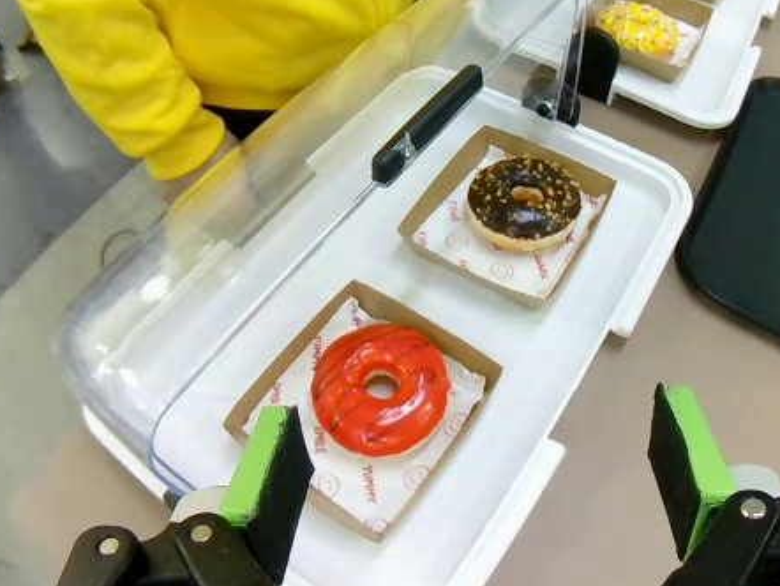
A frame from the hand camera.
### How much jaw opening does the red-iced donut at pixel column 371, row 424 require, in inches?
In reality, the red-iced donut at pixel column 371, row 424 is 3.5 in wide.

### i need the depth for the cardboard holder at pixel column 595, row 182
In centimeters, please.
The camera is separated from the cardboard holder at pixel column 595, row 182 by 53.9 cm.

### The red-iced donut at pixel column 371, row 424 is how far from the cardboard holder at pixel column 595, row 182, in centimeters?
Measured in 3D, the distance from the cardboard holder at pixel column 595, row 182 to the red-iced donut at pixel column 371, row 424 is 28.6 cm.

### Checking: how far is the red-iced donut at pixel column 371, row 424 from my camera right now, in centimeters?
From the viewpoint of this photo, the red-iced donut at pixel column 371, row 424 is 38.4 cm away.

